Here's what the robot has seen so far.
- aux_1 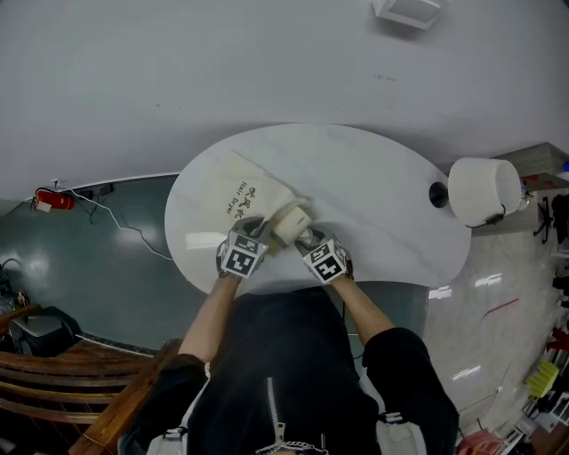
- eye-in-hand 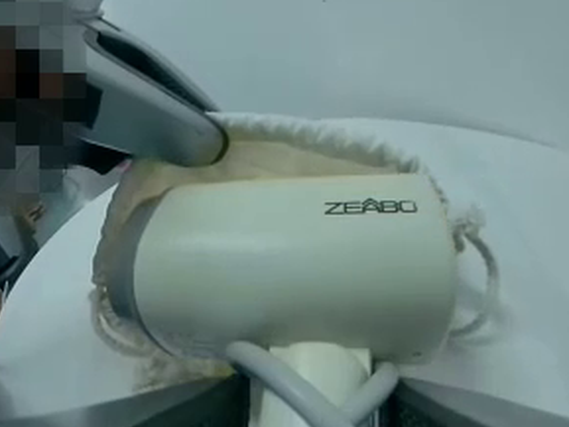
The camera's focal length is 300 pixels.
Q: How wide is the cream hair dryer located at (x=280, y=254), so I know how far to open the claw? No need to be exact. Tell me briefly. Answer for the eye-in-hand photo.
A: I'd say 5 centimeters.
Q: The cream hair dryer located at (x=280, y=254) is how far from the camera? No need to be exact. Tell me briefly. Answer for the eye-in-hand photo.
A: I'd say 9 centimeters.
